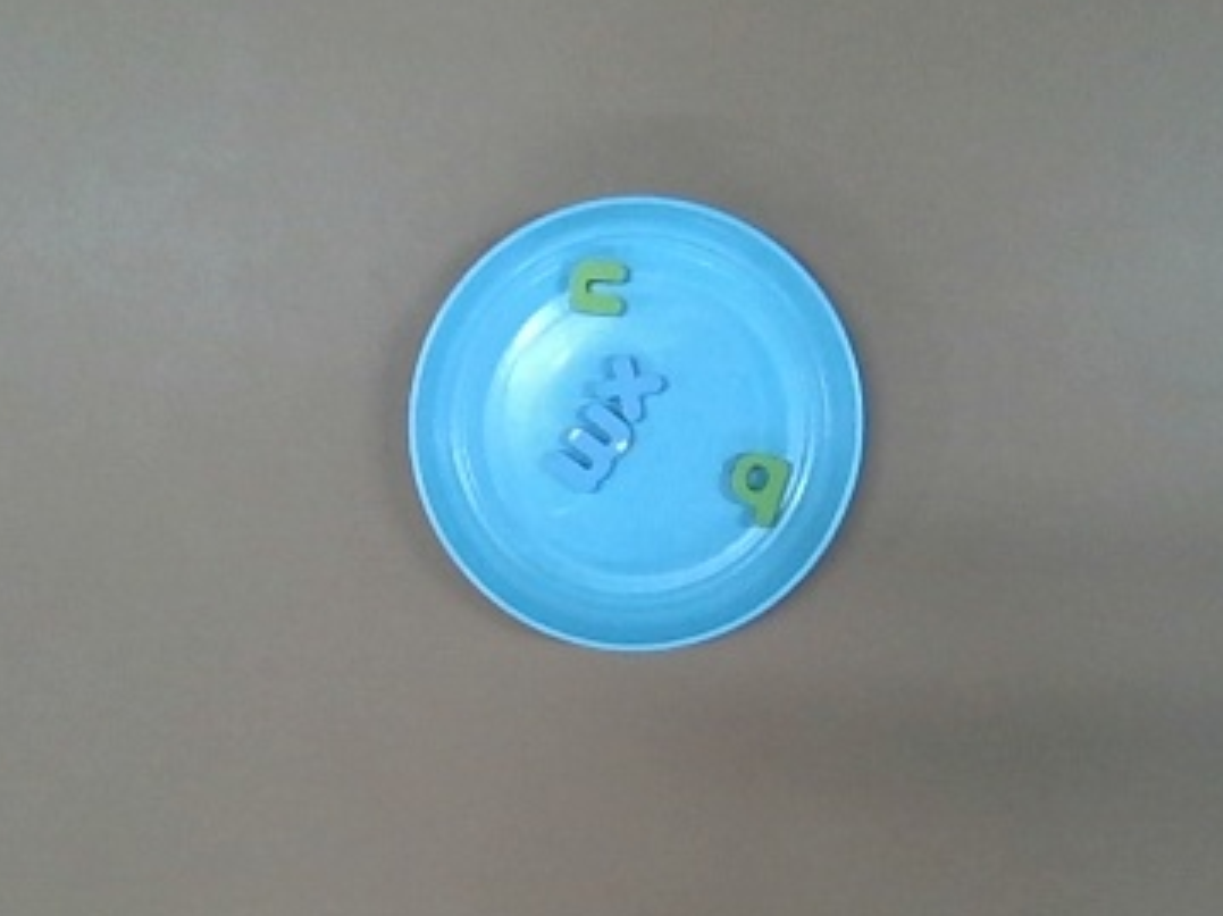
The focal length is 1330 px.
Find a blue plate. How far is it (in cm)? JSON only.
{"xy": [638, 393], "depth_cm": 59.5}
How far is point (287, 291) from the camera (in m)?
0.601
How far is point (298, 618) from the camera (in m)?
0.623
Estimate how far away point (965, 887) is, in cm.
63.2
